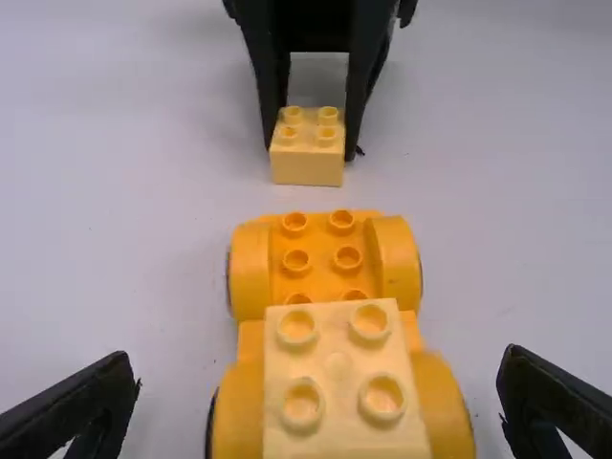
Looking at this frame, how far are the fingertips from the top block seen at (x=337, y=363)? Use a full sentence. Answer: The top block seen at (x=337, y=363) lies roughly 1.5 centimetres from the fingertips.
